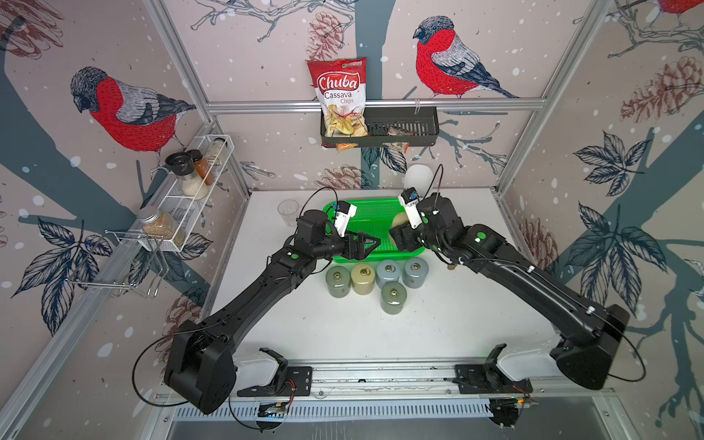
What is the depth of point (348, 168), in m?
1.202
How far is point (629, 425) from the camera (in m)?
0.683
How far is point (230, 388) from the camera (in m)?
0.443
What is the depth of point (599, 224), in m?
0.763
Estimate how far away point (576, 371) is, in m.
0.431
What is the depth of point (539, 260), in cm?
101.5
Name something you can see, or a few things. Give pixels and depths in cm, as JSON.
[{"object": "dark green tea canister", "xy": [338, 278], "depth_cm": 84.7}, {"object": "pale spice jar", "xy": [215, 153], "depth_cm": 85.1}, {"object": "white wire spice rack", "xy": [214, 151], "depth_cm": 85.4}, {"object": "Chuba cassava chips bag", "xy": [345, 115], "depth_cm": 88.0}, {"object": "snack packet in basket", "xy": [392, 131], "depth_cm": 92.5}]
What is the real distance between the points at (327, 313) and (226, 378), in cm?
48.6
